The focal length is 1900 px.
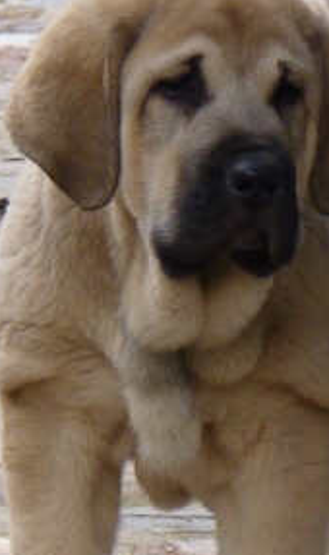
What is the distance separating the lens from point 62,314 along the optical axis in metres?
2.88

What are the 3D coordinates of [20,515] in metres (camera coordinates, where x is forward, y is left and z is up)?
(2.84, 0.22, -0.36)

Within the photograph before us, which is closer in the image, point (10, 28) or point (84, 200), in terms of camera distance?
point (84, 200)

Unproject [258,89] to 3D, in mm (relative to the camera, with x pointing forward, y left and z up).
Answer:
(2867, -142, 283)

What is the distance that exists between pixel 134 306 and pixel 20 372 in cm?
20

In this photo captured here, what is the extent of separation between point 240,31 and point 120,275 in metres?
0.42

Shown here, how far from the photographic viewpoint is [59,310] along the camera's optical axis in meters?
2.88

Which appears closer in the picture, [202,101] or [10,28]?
[202,101]

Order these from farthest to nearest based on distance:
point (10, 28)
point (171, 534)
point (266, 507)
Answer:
point (10, 28) > point (171, 534) > point (266, 507)

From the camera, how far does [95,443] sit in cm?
286

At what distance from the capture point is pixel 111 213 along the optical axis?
2.96 m

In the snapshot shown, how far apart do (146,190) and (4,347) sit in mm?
321

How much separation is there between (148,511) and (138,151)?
57.9 inches

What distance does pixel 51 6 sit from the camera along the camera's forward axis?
10054 millimetres

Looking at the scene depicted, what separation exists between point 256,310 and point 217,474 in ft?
0.85

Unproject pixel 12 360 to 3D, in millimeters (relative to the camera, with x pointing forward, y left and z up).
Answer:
(2858, 229, -125)

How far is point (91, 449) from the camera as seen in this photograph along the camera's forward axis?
2853 millimetres

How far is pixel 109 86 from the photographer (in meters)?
2.89

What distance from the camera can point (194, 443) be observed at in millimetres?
2824

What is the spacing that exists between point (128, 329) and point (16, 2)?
774 centimetres

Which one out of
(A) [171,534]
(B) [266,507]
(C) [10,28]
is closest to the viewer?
(B) [266,507]

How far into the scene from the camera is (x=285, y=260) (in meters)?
2.82
